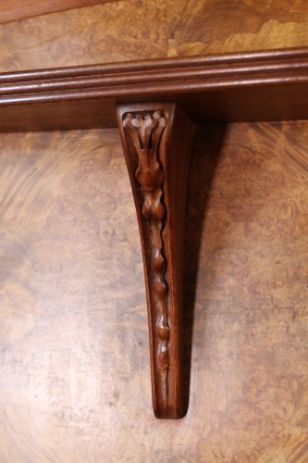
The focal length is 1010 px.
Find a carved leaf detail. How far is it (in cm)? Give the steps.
Location: (154, 219)
Endpoints: (145, 114), (167, 397)
Size in pixels = √((167 - 145)² + (397 - 114)²) = 284 px
Physical size ≈ 17.0 cm
Distance = focal length · physical size / size in pixels = 1010 · 17.0 / 284 = 60.5 cm
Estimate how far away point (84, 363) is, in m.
0.673
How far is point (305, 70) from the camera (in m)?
0.547
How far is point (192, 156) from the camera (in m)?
0.655
